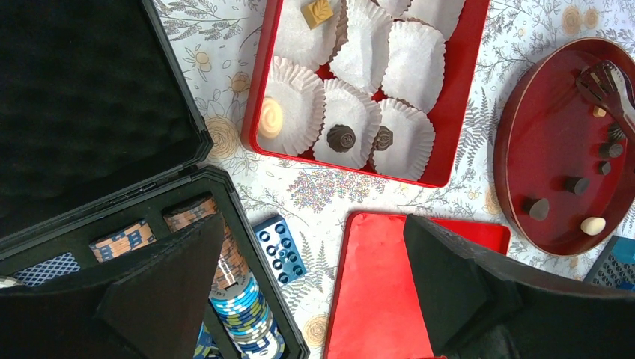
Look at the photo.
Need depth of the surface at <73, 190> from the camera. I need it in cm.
22.3cm
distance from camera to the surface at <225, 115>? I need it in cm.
29.8cm
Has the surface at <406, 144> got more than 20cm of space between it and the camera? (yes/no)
yes
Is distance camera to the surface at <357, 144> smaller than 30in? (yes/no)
yes
